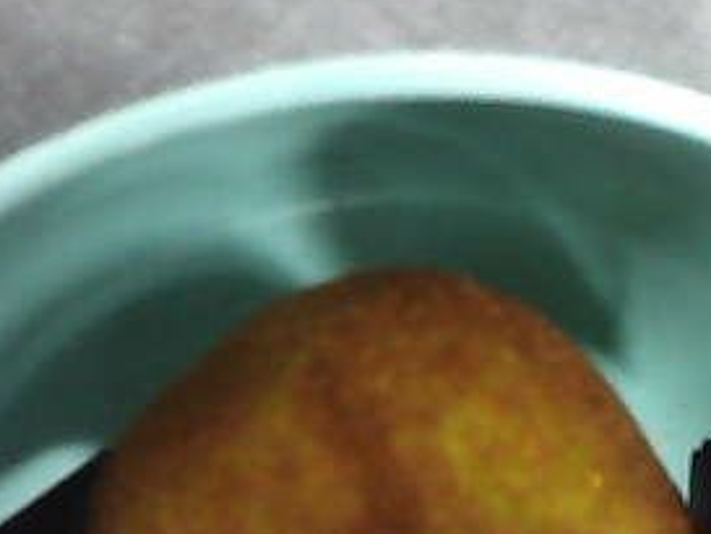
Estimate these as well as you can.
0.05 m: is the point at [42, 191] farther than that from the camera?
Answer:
Yes.
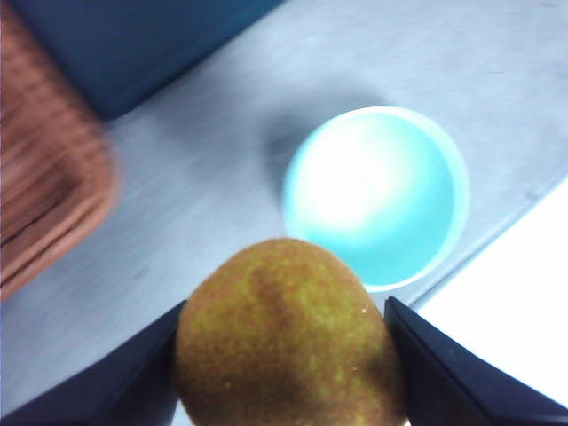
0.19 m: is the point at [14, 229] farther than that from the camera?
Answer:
Yes.
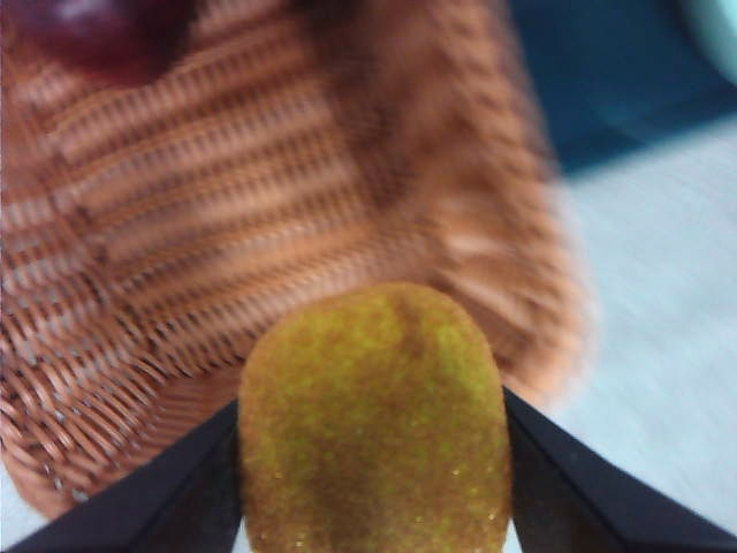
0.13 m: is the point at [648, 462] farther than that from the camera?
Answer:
Yes.
